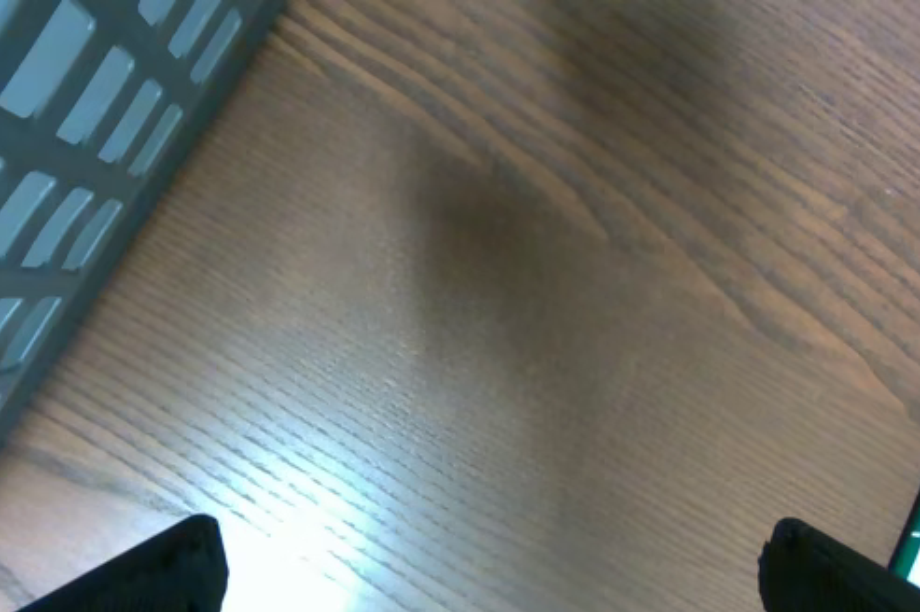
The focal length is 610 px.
Work out where to send the fingers, relative to themselves, to reach the basket located at (x=17, y=187). -> left: 11 centimetres, then up: 4 centimetres, then forward: 7 centimetres
